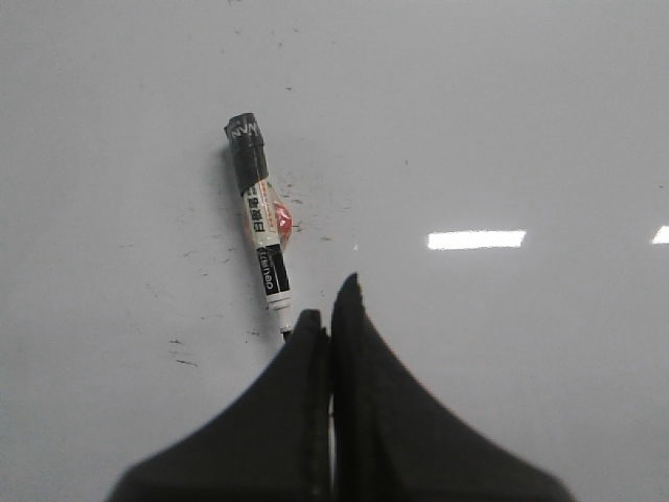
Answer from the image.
Q: Report the depth value at pixel <167, 333>. I need it in metres. Digits only.
A: 0.32
Q: Pixel <40, 482> — depth? I need it in metres. Digits only.
A: 0.31
Q: Measure pixel <616, 92> to pixel <508, 149>, straight line. I need it in metres. Digits only.
A: 0.08
Q: Pixel <508, 149> is how far from the camera? I need it in metres. Digits only.
A: 0.34
Q: Which one is deeper in the image, pixel <550, 147> or pixel <352, 386>?
A: pixel <550, 147>
Q: Report the depth value at pixel <627, 452>. I need it in metres. Digits only.
A: 0.32
Q: How much is the distance from pixel <40, 482> to pixel <550, 147>? I need it in metres. Digits only.
A: 0.38
Q: distance from camera to pixel <616, 92>? I need it in metres. Digits only.
A: 0.34
